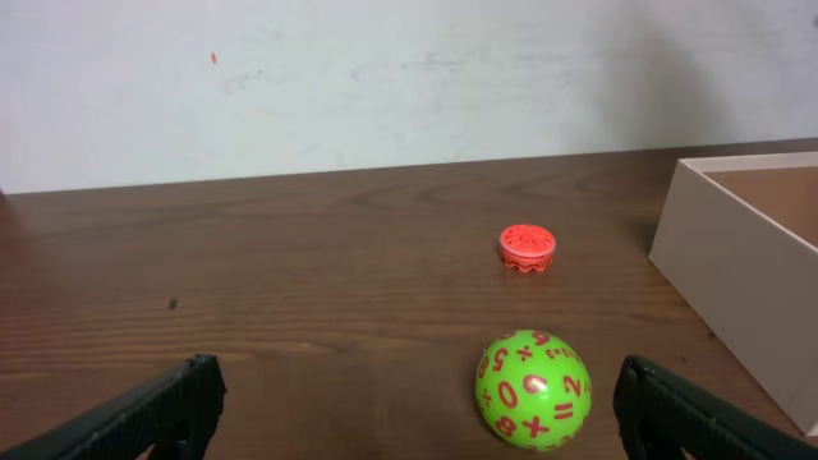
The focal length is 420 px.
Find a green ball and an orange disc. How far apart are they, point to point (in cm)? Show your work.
Green ball: pixel (532, 372), depth: about 21.7 cm
Orange disc: pixel (527, 240), depth: about 39.1 cm
Gap in the image plane: about 7.9 cm
Depth gap = 39.1 - 21.7 = 17.4 cm
Straight-line distance = sqrt(gap in the image plane^2 + depth gap^2) = sqrt(7.9^2 + 17.4^2) = 19.1 cm
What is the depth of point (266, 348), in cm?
32.4
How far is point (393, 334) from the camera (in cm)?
33.0
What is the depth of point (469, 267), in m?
0.399
